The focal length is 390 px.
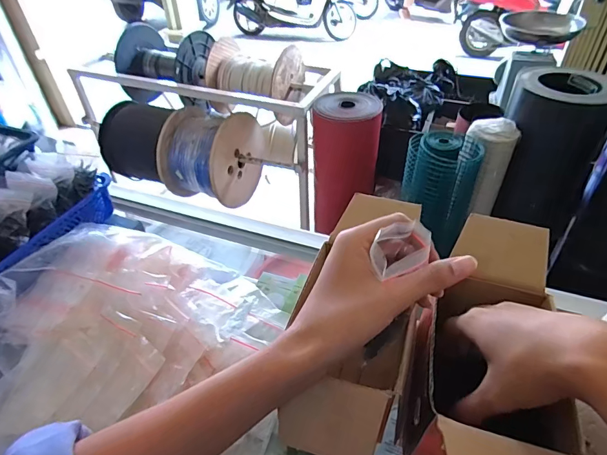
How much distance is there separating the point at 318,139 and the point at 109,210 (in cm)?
91.8

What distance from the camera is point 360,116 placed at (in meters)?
1.271

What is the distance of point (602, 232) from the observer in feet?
3.424

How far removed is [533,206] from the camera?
1134 mm

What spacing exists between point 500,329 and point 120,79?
1.671 metres

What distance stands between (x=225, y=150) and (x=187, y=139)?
0.549ft

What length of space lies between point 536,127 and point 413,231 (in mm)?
988

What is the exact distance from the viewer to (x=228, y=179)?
1422mm

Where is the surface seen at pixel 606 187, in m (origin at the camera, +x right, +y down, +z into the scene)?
(0.781, -0.104, 1.013)

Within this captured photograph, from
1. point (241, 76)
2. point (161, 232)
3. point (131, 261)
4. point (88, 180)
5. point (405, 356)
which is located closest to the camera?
point (405, 356)

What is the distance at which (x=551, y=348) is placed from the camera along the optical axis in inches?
7.81

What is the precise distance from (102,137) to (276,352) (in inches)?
59.98

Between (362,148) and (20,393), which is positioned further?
(362,148)

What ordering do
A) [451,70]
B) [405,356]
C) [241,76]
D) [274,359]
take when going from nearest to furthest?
[274,359] → [405,356] → [241,76] → [451,70]

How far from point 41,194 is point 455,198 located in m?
0.890

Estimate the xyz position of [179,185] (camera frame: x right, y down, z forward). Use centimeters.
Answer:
(-46.6, -15.7, 148.0)

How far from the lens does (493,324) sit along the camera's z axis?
243mm

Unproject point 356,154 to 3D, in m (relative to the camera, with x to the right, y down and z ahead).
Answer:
(0.178, -0.246, 1.327)

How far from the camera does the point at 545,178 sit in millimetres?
1095

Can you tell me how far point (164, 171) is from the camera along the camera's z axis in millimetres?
1430

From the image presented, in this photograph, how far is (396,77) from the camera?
5.731ft

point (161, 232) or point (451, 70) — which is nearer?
point (161, 232)
